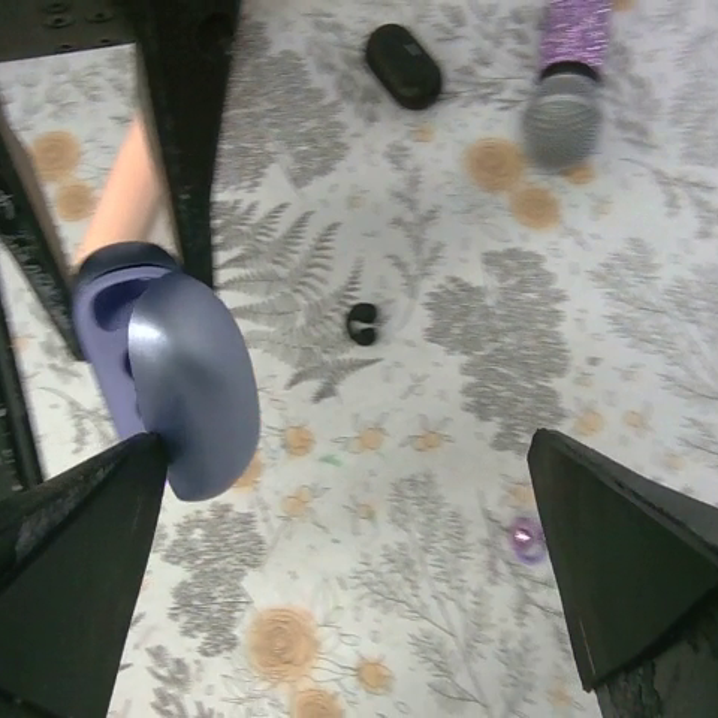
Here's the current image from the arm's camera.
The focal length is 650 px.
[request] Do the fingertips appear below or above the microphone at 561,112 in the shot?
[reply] below
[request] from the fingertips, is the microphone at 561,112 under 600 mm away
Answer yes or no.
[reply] yes
